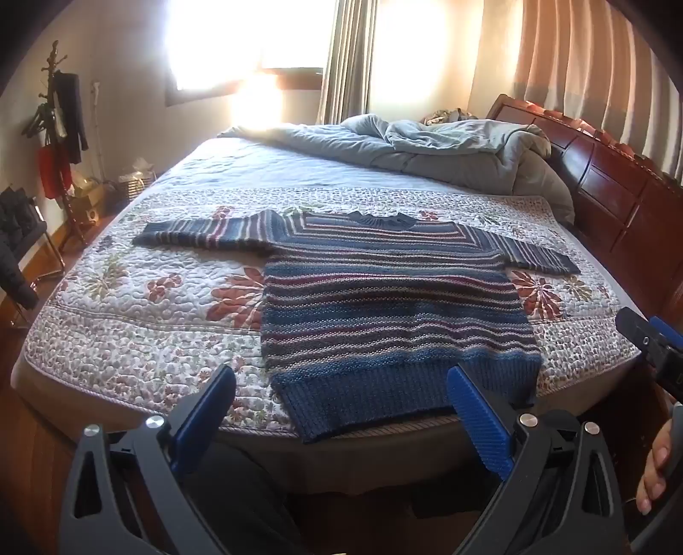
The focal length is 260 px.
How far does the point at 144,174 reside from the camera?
163.0 cm

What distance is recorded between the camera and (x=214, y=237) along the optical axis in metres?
0.52

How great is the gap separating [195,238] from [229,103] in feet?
6.31

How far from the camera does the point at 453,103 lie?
178.1cm

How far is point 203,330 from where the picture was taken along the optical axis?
370mm

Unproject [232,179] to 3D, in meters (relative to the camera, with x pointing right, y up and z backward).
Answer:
(-0.437, 0.444, -0.915)

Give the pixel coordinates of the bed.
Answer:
(239, 141)

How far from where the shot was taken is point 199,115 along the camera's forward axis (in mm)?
1620

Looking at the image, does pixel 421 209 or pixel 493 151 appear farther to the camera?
pixel 493 151

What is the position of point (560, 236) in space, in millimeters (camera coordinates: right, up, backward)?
(894, 221, -770)

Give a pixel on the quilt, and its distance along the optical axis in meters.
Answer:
[141, 308], 0.375 meters

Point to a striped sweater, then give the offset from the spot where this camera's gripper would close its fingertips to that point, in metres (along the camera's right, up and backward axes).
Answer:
(384, 299), offset (0.073, 0.020, -0.306)

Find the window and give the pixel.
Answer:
(239,46)

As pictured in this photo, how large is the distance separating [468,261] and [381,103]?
1908 millimetres

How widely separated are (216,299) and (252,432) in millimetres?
235

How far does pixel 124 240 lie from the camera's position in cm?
53.3

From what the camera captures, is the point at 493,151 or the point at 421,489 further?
the point at 493,151

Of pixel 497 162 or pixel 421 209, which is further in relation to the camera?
pixel 497 162

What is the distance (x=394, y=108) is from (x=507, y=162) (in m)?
1.37

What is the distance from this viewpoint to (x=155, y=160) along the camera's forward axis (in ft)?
5.72

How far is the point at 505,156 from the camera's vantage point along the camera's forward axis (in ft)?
2.88
